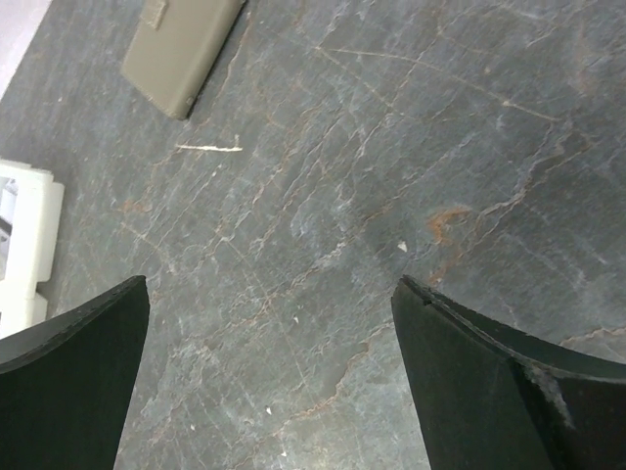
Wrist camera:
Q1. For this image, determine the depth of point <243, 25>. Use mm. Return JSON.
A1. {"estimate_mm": 269}

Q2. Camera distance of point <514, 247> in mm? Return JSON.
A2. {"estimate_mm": 175}

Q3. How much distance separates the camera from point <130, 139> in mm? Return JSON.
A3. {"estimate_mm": 338}

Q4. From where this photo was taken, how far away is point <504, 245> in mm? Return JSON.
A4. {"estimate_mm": 177}

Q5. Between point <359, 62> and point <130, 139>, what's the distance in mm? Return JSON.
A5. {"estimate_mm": 212}

